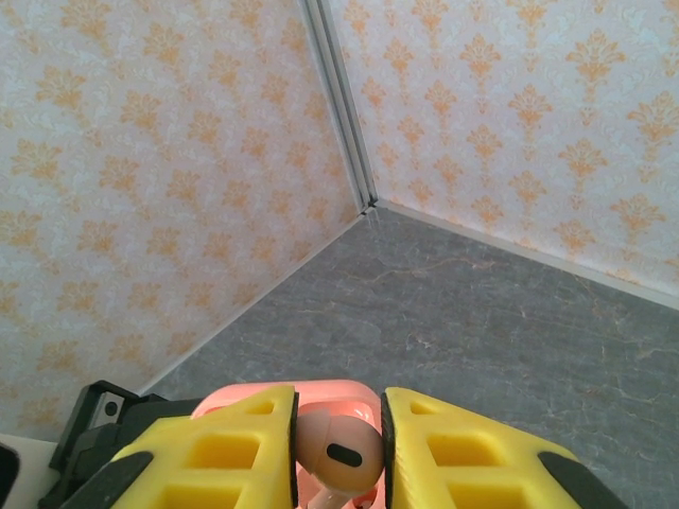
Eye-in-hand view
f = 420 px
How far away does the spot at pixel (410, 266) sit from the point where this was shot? approx. 69.4 centimeters
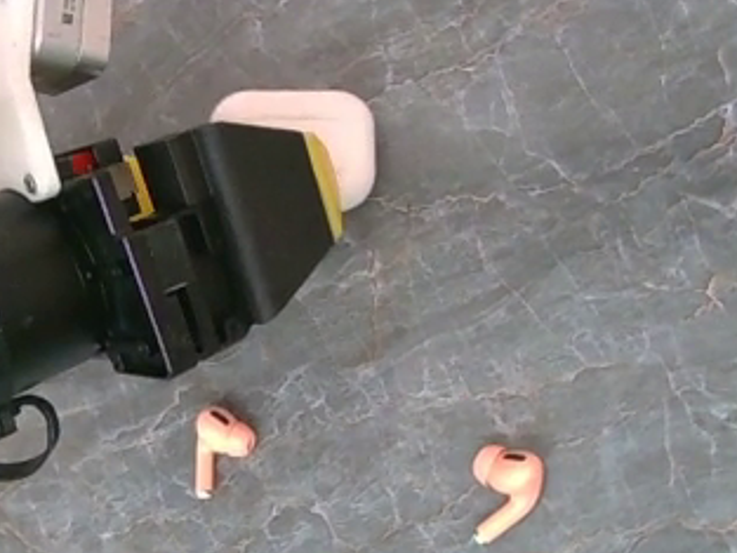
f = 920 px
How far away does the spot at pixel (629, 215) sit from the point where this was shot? approx. 31.5 centimeters
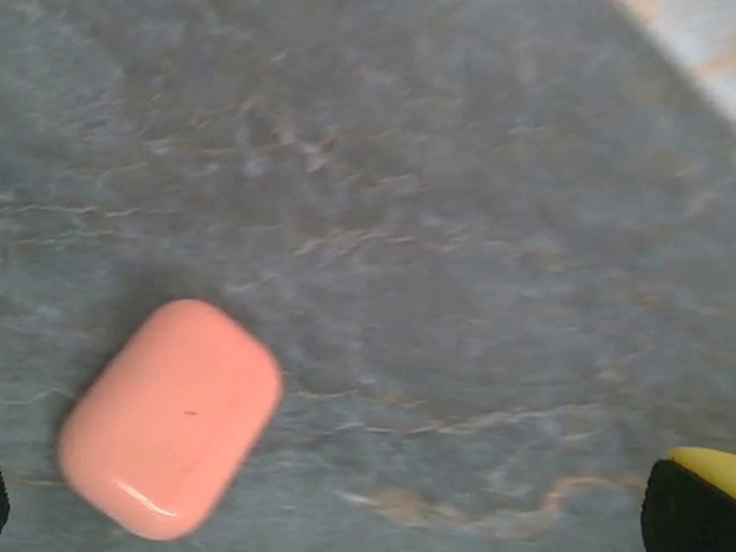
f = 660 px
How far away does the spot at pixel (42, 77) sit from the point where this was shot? approx. 18.5 centimeters
